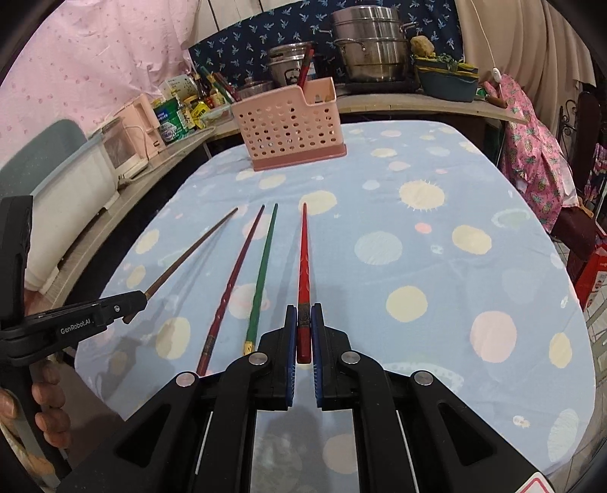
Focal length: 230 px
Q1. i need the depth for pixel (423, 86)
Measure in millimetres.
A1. ~600 millimetres

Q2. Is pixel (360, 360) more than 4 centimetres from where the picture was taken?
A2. yes

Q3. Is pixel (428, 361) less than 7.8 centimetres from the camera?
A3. no

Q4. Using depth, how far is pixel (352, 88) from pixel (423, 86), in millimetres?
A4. ~265 millimetres

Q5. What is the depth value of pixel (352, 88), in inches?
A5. ~26.9 inches

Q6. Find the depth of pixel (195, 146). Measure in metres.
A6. ~0.597 metres

